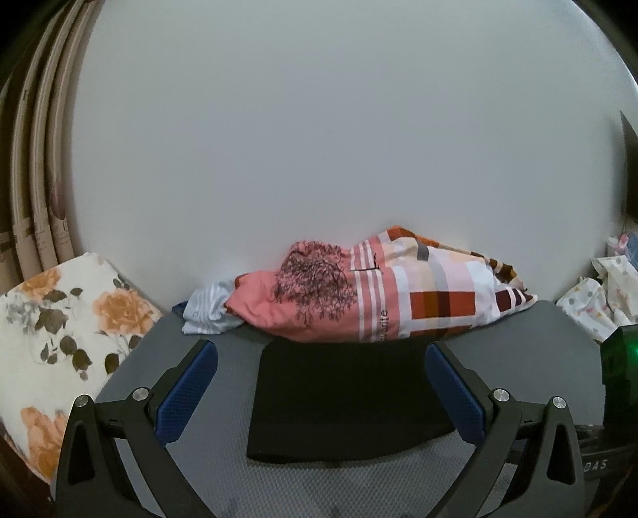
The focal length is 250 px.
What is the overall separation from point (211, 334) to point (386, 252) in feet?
1.396

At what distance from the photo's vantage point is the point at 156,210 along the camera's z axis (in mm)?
536

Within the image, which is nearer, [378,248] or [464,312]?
[464,312]

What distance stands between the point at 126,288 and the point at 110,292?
0.206 ft

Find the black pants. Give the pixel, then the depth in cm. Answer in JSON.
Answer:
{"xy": [339, 403], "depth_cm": 30.6}

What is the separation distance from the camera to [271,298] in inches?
19.85

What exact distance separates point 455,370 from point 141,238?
75.4 centimetres

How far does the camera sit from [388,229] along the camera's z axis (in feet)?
1.832

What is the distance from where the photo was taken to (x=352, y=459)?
0.237 meters

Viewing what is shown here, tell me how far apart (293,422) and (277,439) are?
0.034m

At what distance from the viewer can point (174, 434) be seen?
0.063 m

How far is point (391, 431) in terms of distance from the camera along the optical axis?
25.9cm

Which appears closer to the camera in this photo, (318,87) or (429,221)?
(318,87)

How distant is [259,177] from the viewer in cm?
52.0

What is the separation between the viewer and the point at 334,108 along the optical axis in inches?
18.13

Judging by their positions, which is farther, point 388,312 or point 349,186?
point 349,186

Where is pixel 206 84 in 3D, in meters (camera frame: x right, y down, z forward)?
(-0.276, -0.447, 0.419)

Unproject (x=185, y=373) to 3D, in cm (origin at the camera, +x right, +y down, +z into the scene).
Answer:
(-5.4, 4.2, 8.1)
